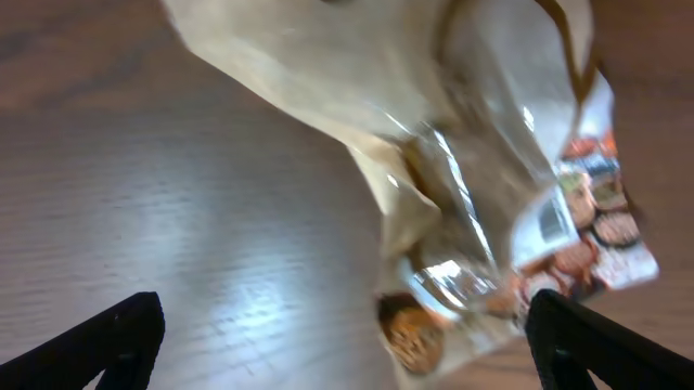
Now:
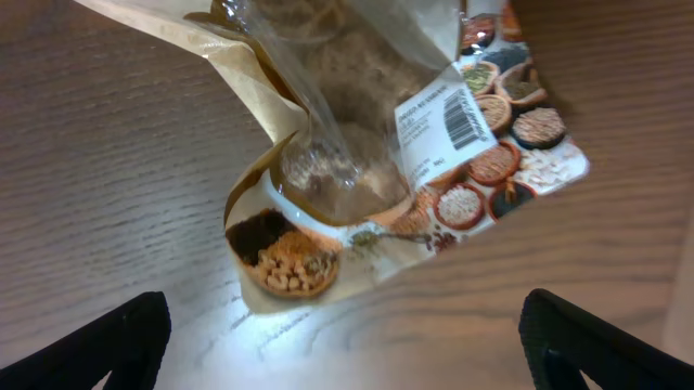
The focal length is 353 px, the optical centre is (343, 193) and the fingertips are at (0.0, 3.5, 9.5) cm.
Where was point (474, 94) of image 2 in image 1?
[566, 197]
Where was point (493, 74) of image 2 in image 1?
[586, 181]
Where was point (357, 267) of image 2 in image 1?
[459, 339]
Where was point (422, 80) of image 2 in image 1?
[536, 191]
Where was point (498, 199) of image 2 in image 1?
[575, 286]
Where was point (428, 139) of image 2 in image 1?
[523, 231]
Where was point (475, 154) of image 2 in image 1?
[560, 246]
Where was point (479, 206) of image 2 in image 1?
[558, 290]
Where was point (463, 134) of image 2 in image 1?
[552, 229]
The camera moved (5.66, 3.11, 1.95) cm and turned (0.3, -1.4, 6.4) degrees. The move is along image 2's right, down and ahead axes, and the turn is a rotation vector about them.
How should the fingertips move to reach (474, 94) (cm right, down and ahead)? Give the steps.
Same point in image 1: (566, 197)
Lens distortion: small
Without the rotation = (566, 197) rotated by (-0.3, 1.4, -6.4) degrees = (577, 173)
Shift in x = 577 - 474 = 103 px
Pixels from centre = 577 - 343 = 234 px
Depth = (focal length × move right - pixels from centre × move ahead) / shift = (353 × 5.66 - 234 × 1.95) / 103 = (1997.98 - 456.3) / 103 = 1541.68 / 103 = 15.0 cm
Right of the camera = (x - centre x) × depth / focal length = (474 - 343) × 15.0 / 353 = 5.6 cm
Down from the camera = (y - centre y) × depth / focal length = (94 - 193) × 15.0 / 353 = -4.2 cm
From the fingertips = (right, down, depth) - fingertips = (5.6, -4.2, 15.0) - (0.0, 3.5, 9.5) = (5.6, -7.7, 5.5) cm
Between the fingers? no
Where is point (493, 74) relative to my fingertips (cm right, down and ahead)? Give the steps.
Same point in image 1: (586, 181)
Lens distortion: small
Without the rotation = (586, 181) rotated by (-0.3, 1.4, -6.4) degrees = (596, 155)
Shift in x = 596 - 493 = 103 px
Pixels from centre = 596 - 343 = 253 px
Depth = (focal length × move right - pixels from centre × move ahead) / shift = (353 × 5.66 - 253 × 1.95) / 103 = (1997.98 - 493.35) / 103 = 1504.63 / 103 = 14.6 cm
Right of the camera = (x - centre x) × depth / focal length = (493 - 343) × 14.6 / 353 = 6.2 cm
Down from the camera = (y - centre y) × depth / focal length = (74 - 193) × 14.6 / 353 = -4.9 cm
From the fingertips = (right, down, depth) - fingertips = (6.2, -4.9, 14.6) - (0.0, 3.5, 9.5) = (6.2, -8.4, 5.1) cm
Between the fingers? no
